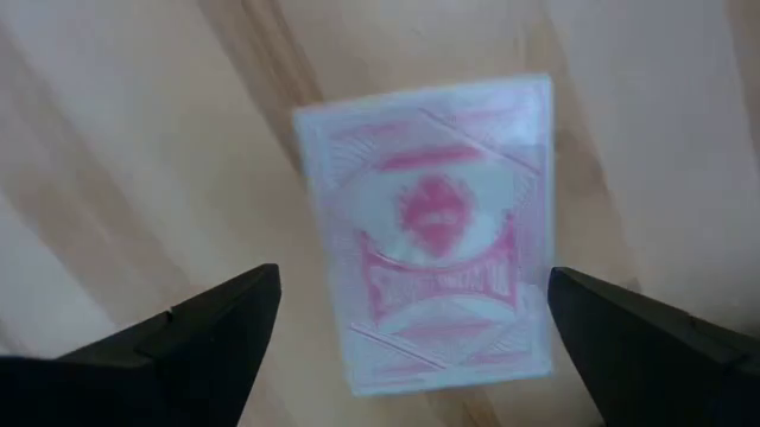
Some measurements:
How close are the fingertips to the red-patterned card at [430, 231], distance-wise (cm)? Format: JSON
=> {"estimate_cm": 1.5}
